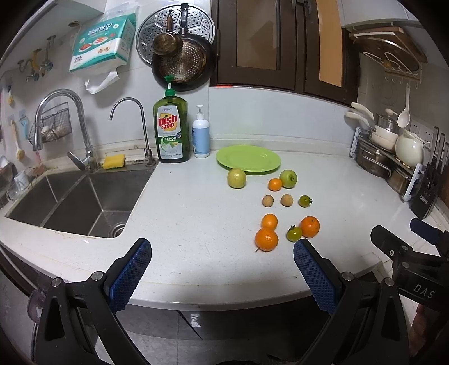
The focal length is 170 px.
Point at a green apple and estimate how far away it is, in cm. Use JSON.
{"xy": [289, 179], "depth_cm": 42.9}
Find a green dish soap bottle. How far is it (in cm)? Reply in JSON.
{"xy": [170, 109], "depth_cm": 47.0}
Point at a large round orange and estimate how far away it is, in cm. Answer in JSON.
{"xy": [309, 225], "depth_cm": 29.2}
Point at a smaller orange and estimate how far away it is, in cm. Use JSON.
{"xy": [275, 184], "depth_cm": 42.7}
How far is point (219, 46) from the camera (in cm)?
50.5
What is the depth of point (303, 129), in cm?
65.8
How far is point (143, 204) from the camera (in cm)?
38.5
